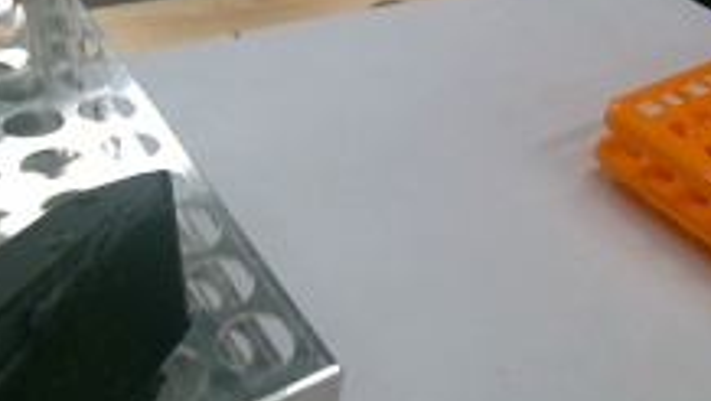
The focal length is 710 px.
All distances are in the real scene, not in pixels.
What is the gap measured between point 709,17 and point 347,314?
457 millimetres

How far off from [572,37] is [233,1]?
25.7 centimetres

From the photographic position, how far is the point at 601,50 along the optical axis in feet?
1.640

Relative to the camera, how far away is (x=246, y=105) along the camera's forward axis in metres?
0.400

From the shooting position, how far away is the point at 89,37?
11.71 inches

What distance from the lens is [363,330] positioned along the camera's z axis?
11.31 inches

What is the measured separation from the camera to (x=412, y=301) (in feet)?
0.988

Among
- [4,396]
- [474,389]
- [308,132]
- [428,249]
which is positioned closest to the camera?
[4,396]

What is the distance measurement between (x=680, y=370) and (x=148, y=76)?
315 mm

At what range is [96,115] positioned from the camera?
258 millimetres

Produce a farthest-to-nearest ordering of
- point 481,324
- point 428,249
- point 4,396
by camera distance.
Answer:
point 428,249
point 481,324
point 4,396

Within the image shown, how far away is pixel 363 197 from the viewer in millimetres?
351

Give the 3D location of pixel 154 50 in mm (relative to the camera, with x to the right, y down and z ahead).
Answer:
(-117, -89, 437)

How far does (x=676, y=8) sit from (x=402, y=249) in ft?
1.325

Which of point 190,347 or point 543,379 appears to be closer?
point 190,347

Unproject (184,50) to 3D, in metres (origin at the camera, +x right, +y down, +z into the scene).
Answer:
(-0.101, -0.090, 0.441)

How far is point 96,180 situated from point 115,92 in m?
0.050

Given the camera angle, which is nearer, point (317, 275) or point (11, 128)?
point (11, 128)

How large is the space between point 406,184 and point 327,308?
92mm

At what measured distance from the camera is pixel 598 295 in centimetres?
31.1

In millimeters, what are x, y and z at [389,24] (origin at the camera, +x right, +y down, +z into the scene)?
(25, -124, 496)

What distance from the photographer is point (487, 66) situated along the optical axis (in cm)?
46.4

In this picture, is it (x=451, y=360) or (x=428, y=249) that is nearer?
(x=451, y=360)
